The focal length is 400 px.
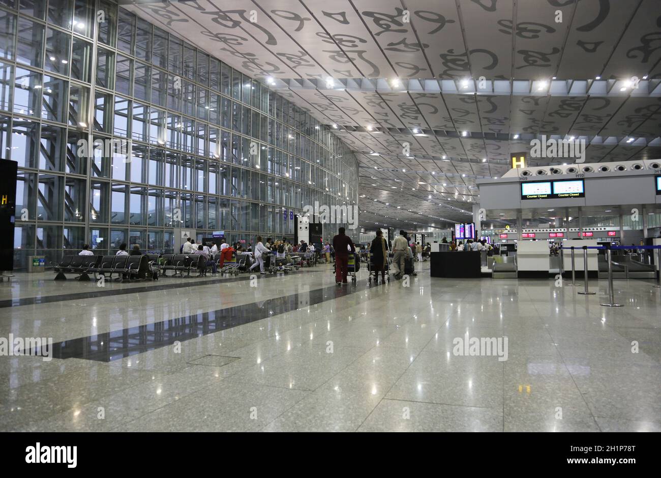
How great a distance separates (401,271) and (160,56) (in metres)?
16.3

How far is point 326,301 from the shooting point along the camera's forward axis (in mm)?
7875

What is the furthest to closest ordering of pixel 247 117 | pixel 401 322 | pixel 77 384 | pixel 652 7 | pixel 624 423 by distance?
pixel 247 117 > pixel 652 7 > pixel 401 322 > pixel 77 384 > pixel 624 423

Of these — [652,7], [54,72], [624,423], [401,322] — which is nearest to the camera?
[624,423]

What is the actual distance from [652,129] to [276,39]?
19334mm

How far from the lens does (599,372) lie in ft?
10.3

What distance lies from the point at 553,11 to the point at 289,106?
67.5 ft

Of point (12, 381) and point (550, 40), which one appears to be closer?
point (12, 381)

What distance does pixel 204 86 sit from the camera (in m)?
22.6

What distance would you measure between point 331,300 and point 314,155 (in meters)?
26.5

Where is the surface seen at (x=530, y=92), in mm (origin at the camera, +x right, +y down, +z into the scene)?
(8967, -6551, 17938)

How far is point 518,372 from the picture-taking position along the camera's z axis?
318 cm

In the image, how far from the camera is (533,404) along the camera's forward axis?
251cm

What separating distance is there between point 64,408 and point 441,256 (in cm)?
1314

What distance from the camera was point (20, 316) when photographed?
237 inches

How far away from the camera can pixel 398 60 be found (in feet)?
54.4

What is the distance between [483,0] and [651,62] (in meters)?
7.50

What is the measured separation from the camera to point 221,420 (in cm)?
232

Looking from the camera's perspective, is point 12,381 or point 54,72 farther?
point 54,72

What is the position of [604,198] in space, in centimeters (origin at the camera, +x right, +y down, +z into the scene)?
(828, -124, 1208)

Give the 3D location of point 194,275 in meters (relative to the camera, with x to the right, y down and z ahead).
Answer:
(-5.55, 1.49, 16.41)

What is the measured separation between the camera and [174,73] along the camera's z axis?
20.8 meters

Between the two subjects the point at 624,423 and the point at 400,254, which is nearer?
the point at 624,423
